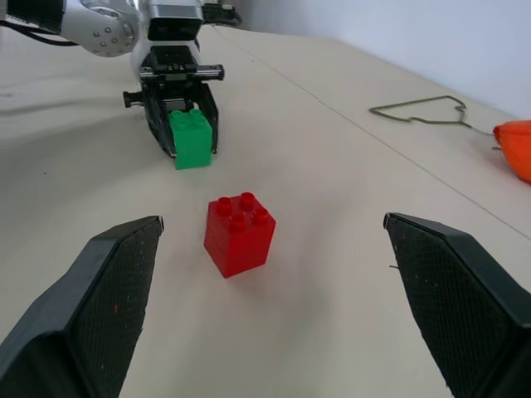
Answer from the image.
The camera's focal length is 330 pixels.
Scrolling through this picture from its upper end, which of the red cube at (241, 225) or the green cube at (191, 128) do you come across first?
the green cube
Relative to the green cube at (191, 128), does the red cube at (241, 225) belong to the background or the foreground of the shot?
the foreground
